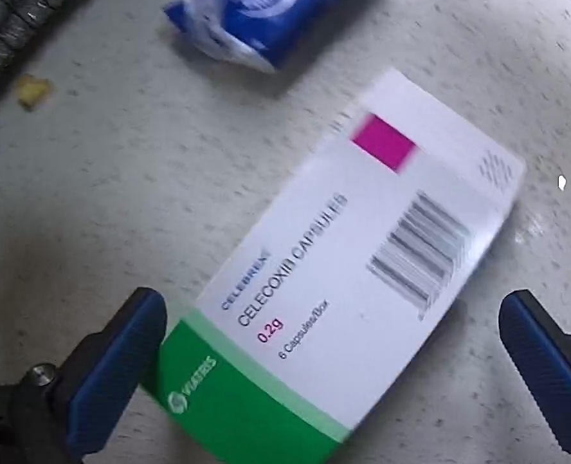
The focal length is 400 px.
the spot at pixel <49, 170> depth from viewpoint ... 12.4 centimeters
more remote of the spot at pixel <69, 269> and the spot at pixel <298, 299> ... The spot at pixel <69, 269>
estimated depth of the spot at pixel <561, 213> ... 10.5 centimeters
